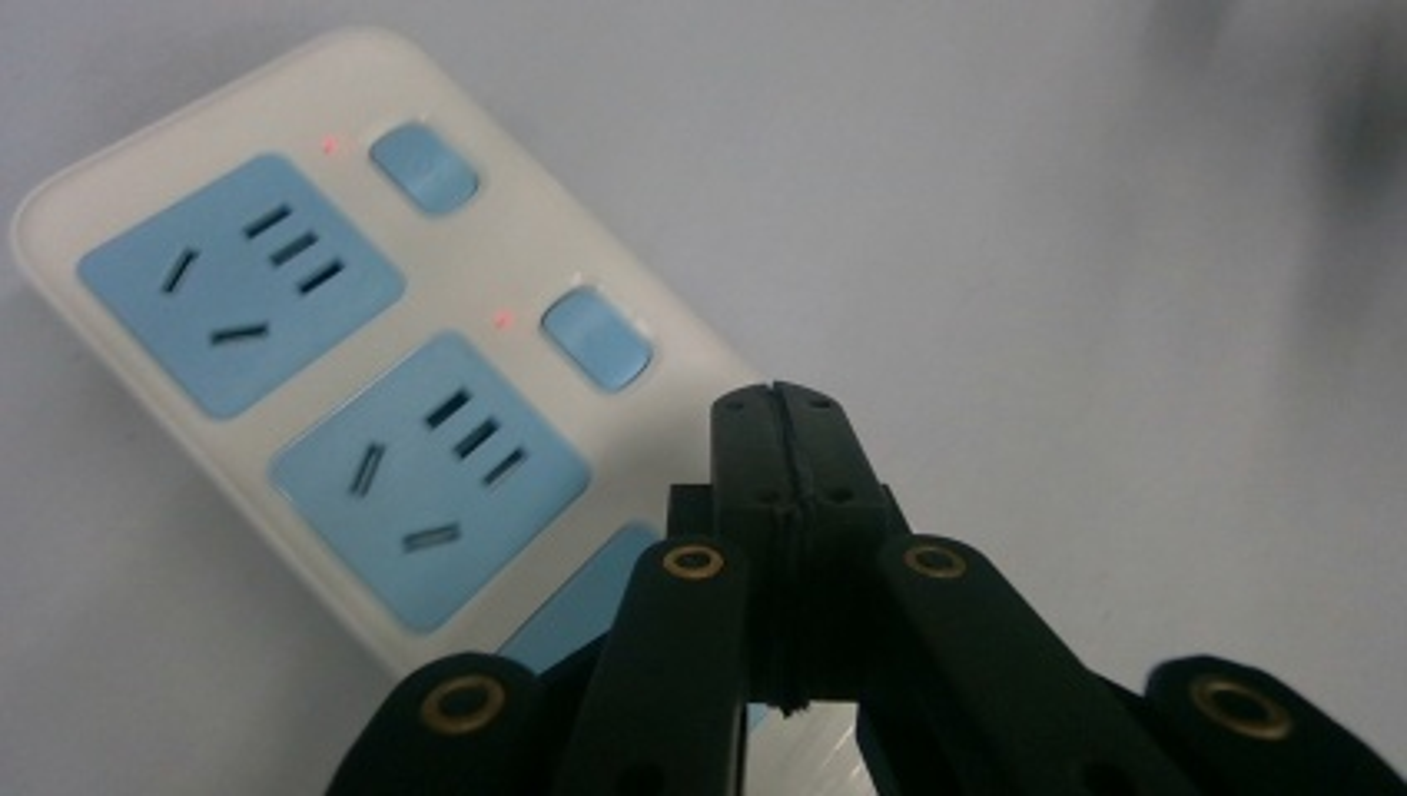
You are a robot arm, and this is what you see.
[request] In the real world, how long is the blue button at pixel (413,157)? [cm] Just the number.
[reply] 1.7
